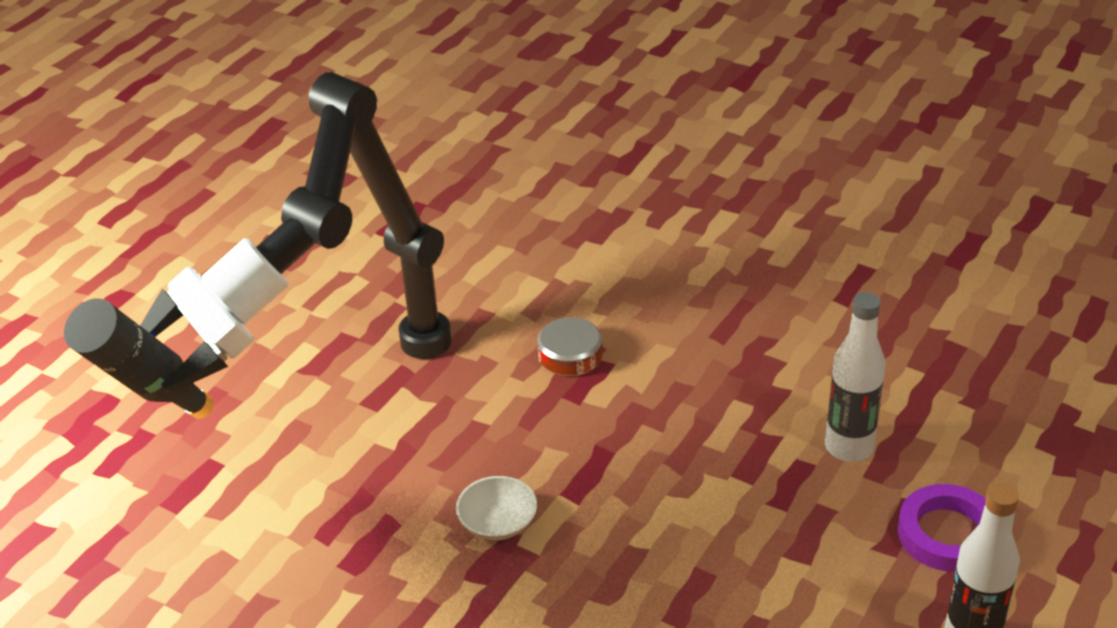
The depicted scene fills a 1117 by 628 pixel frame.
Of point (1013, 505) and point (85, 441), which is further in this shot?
point (85, 441)

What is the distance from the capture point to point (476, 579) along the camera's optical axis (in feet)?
5.87

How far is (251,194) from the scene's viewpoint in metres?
2.37

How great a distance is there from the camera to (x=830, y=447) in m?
1.91

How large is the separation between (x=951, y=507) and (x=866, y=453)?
124 millimetres

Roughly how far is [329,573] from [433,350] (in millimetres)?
376

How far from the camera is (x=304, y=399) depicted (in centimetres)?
202.7

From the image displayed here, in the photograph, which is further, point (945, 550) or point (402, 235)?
point (402, 235)

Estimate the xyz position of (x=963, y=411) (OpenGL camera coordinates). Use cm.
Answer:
(50.8, -12.2, -196.8)

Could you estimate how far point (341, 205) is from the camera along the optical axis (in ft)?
5.51

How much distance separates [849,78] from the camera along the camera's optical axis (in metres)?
2.56

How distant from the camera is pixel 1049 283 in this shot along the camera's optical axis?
2.15m

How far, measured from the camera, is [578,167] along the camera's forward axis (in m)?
2.40

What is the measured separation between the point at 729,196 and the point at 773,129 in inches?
7.57

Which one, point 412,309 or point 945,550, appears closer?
point 945,550

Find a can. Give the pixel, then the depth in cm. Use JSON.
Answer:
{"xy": [570, 346], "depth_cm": 203.4}

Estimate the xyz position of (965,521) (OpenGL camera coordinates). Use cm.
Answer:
(47.5, -24.2, -183.0)

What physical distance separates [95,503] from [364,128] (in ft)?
1.86
